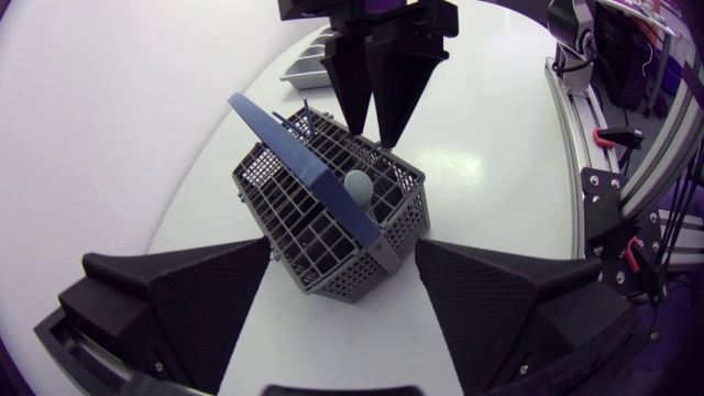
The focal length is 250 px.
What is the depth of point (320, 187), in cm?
14.5
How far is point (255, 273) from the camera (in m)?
0.089
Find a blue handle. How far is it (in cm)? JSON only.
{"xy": [306, 166], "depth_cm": 14.5}
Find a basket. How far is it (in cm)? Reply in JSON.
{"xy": [336, 268], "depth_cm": 20.6}
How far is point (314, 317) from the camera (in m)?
0.295
